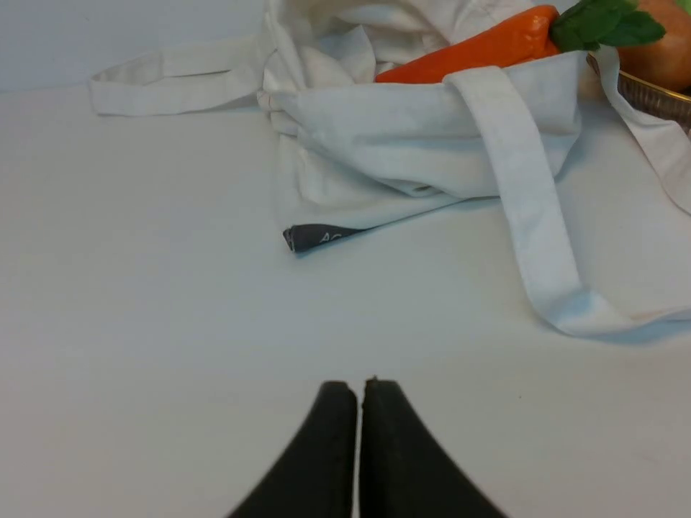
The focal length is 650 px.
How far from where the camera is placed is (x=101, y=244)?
370mm

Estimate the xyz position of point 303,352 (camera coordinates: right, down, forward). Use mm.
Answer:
(-20, 44, 303)

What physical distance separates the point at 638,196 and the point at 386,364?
0.629ft

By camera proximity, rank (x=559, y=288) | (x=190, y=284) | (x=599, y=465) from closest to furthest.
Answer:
(x=599, y=465), (x=559, y=288), (x=190, y=284)

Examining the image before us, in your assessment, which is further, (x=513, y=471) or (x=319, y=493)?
(x=513, y=471)

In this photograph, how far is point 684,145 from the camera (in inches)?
15.00

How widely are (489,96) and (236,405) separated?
0.182 metres

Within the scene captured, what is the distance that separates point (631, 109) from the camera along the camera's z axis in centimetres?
40.2

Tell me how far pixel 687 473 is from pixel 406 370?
11.6 centimetres

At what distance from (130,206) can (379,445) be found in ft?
1.116

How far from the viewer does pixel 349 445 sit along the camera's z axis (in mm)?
90

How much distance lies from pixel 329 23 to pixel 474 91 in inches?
8.01

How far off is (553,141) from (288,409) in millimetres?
225

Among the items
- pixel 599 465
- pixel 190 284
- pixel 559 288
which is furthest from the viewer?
pixel 190 284

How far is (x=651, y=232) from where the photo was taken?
0.354 metres

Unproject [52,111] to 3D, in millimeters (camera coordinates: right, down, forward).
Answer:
(-221, -111, 495)

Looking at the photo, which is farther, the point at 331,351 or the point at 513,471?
the point at 331,351

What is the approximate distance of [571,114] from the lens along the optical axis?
371 millimetres

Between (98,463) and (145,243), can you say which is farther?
(145,243)

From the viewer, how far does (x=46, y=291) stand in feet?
1.123

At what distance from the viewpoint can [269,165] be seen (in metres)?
0.426

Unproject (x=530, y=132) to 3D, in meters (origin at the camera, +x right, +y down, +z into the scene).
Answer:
(0.084, -0.058, 0.296)

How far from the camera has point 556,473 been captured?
0.823 feet
